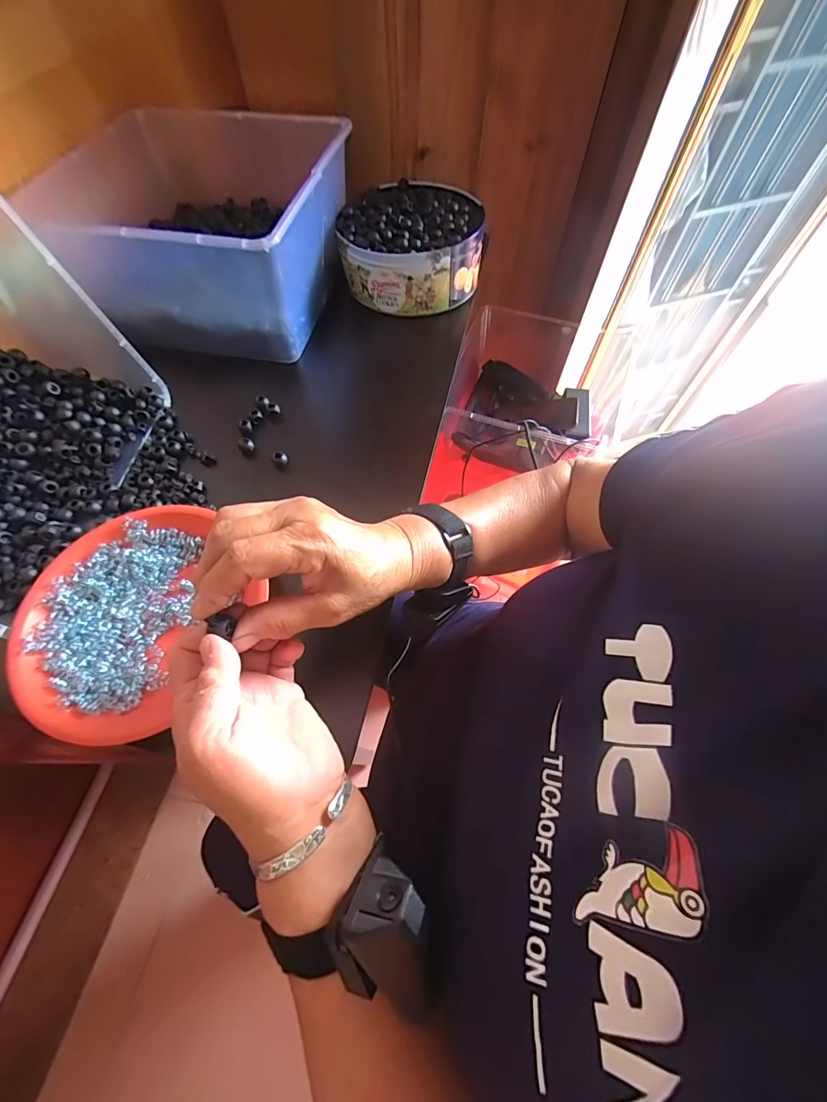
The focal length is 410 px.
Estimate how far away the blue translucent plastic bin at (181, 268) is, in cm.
50.9
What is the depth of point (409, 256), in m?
0.512
